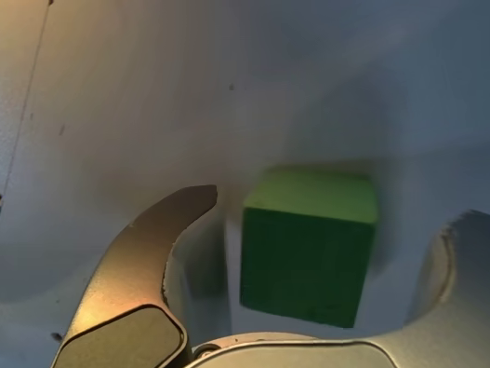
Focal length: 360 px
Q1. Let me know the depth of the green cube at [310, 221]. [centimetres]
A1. Approximately 10.1 cm.

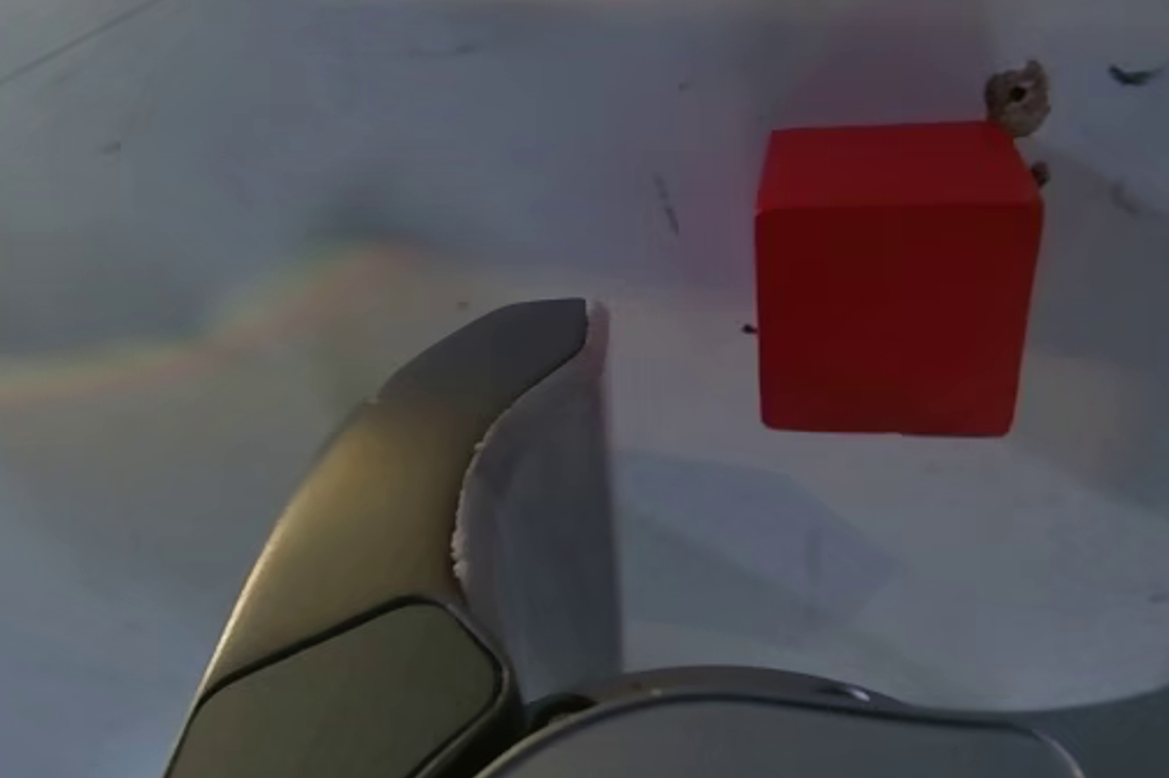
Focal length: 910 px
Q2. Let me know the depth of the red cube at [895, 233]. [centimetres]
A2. Approximately 12.9 cm.

